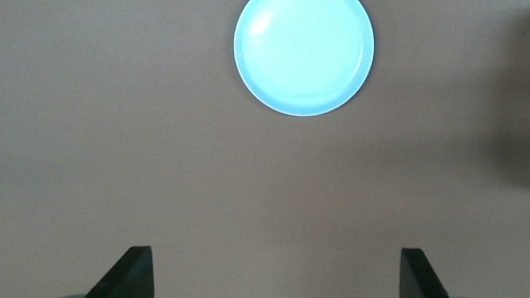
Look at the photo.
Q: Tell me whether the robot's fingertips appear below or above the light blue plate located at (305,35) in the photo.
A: below
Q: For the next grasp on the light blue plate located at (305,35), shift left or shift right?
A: right
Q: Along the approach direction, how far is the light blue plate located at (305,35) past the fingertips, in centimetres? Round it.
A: 42 centimetres
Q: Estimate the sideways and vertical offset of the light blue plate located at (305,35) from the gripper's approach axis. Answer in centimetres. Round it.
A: 1 centimetre right / 13 centimetres up
